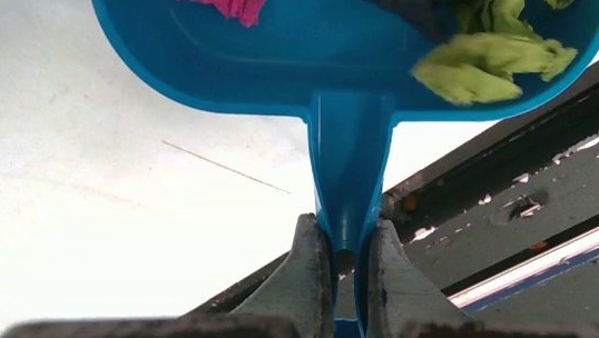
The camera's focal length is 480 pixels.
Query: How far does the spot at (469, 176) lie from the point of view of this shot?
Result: I'd estimate 189 millimeters.
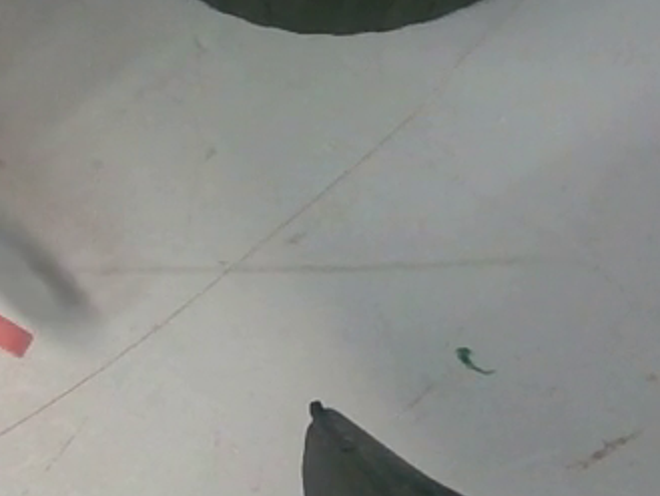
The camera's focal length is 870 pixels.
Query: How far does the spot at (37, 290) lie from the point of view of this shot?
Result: I'd estimate 271 millimeters.
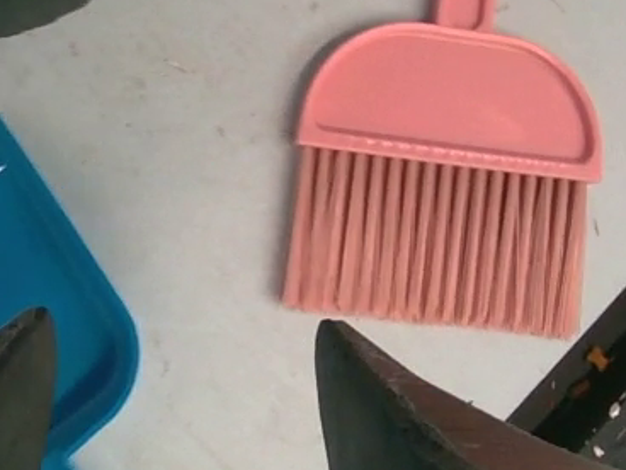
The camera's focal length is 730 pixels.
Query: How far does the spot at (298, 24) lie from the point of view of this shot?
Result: I'd estimate 286 millimeters.
